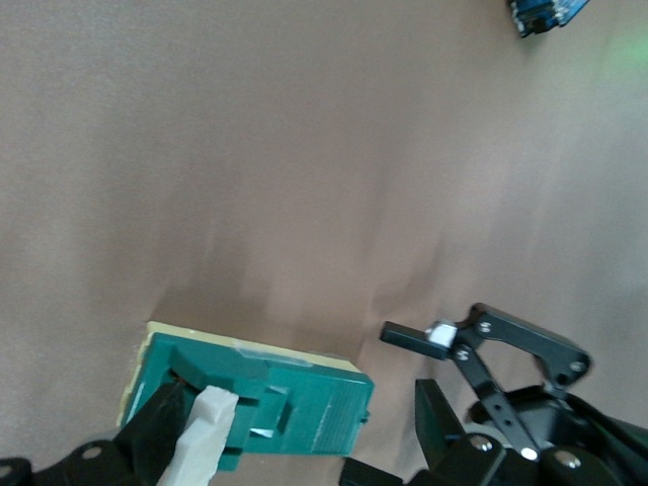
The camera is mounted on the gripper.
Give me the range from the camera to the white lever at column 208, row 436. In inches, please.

5.1

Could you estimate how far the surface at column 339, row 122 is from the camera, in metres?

0.213

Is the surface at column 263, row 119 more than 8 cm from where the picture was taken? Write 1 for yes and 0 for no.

1

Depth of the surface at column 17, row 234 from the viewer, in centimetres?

15.5

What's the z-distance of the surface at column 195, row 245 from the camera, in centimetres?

18.7

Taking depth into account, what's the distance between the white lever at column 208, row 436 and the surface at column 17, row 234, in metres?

0.111

